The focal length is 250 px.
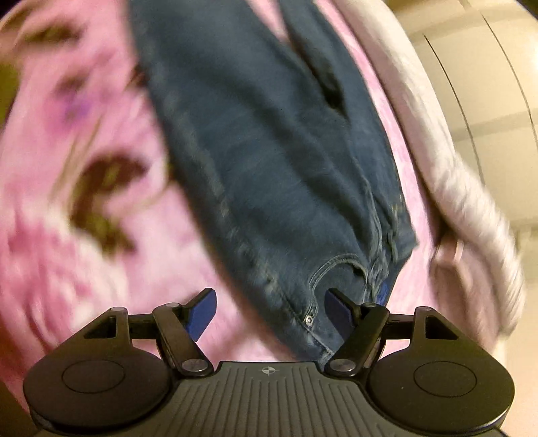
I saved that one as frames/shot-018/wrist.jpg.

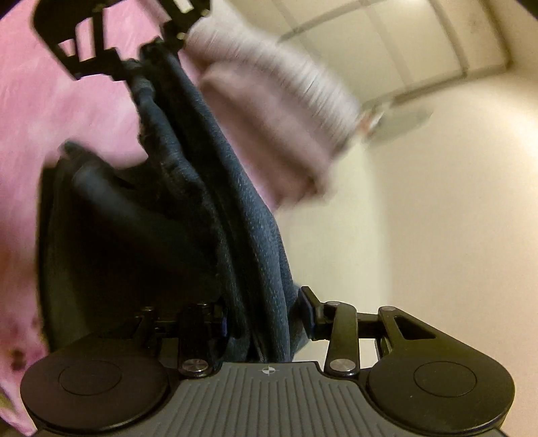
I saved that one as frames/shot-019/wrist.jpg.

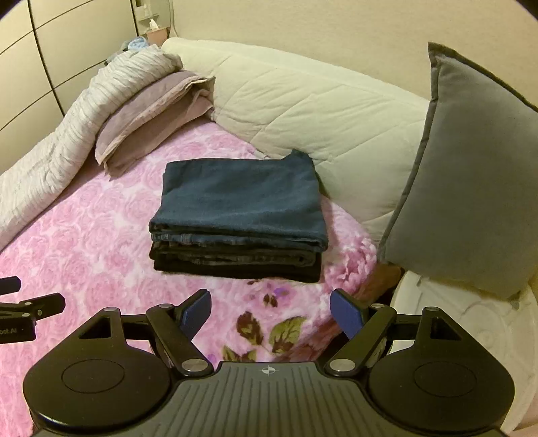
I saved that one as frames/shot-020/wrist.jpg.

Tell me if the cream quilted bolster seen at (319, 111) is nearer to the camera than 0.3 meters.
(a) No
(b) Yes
(a)
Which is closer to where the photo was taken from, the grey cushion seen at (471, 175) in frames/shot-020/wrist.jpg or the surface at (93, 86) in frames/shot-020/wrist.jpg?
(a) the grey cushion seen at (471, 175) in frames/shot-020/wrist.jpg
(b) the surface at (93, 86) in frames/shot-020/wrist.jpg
(a)
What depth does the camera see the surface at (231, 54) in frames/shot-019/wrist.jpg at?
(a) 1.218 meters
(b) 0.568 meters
(b)
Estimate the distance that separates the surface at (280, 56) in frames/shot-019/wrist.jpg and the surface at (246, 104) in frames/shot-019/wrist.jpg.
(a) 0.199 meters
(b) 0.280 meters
(a)
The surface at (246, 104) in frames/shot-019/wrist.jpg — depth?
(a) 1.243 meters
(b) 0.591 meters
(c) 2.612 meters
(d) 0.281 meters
(b)
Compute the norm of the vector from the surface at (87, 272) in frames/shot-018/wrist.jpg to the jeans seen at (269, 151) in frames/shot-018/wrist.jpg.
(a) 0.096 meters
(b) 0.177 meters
(b)
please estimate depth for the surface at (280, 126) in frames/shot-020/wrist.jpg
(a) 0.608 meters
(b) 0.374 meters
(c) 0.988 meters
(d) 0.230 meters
(a)
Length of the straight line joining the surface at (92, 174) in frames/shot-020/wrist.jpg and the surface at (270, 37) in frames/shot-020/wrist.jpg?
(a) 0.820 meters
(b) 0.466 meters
(a)
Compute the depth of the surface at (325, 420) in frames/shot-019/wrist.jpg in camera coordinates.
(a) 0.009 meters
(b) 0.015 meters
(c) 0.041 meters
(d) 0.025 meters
(c)
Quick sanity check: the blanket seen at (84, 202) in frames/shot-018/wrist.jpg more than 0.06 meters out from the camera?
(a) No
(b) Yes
(b)
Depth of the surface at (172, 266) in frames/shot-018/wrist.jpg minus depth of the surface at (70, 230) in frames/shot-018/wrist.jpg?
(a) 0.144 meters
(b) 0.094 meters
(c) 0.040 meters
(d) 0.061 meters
(c)
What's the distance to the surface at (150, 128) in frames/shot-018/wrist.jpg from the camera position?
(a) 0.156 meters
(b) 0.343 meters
(a)
